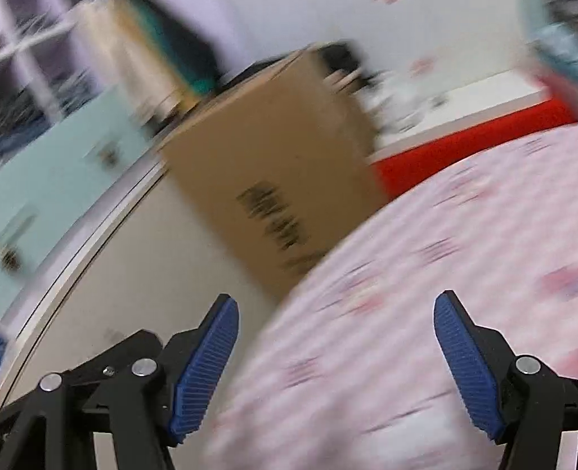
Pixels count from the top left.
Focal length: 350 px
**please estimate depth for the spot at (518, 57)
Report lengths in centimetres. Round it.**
Maybe 105 cm.

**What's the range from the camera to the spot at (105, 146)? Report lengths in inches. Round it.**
The depth is 35 in.

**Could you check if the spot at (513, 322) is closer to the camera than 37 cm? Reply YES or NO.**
YES.

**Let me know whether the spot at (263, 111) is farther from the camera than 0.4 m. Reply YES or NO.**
YES.

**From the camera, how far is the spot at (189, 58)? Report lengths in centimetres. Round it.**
It's roughly 102 cm from the lens.

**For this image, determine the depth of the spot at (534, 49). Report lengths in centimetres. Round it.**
I'd estimate 99 cm.

